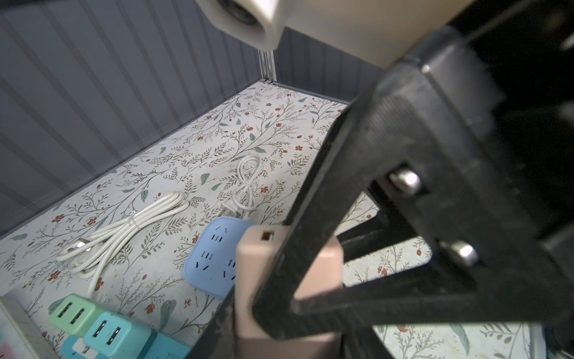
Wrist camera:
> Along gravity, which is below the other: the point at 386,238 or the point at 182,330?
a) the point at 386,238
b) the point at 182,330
b
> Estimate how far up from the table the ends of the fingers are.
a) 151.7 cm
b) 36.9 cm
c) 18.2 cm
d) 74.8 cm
c
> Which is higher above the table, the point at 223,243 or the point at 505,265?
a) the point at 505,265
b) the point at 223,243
a
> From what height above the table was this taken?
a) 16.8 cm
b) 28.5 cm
b
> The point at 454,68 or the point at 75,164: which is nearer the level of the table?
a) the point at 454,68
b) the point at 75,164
b
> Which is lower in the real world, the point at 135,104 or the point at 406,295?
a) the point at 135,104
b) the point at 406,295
a
